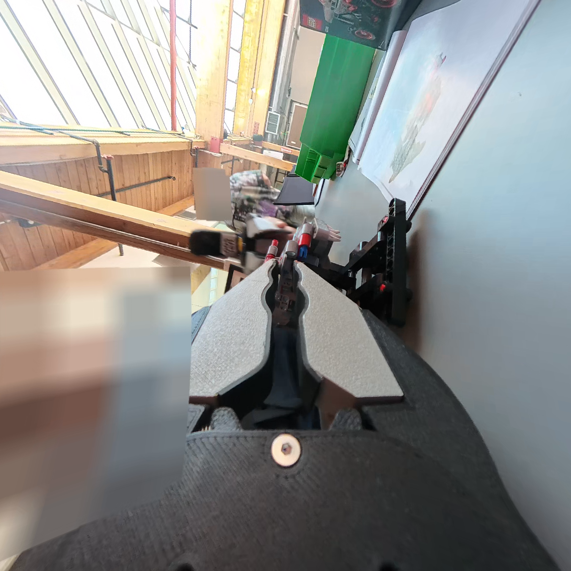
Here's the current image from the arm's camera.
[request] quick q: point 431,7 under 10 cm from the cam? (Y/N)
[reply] N.
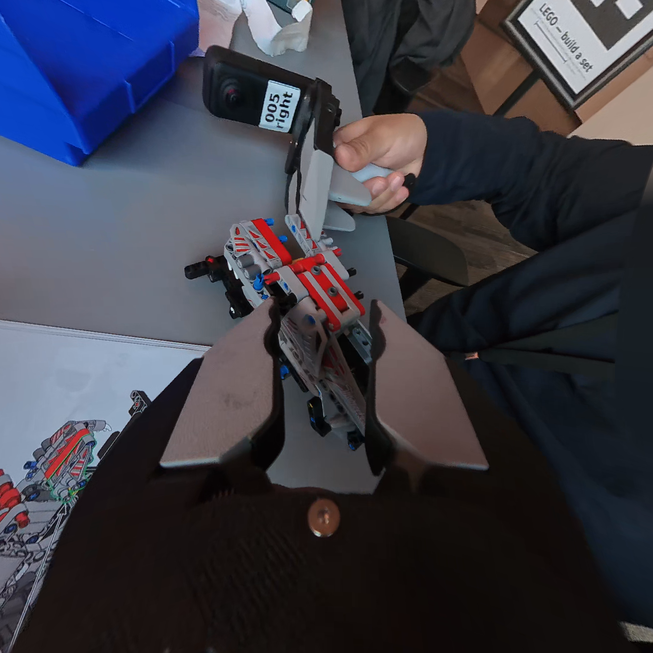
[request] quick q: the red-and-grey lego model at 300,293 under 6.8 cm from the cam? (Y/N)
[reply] N.
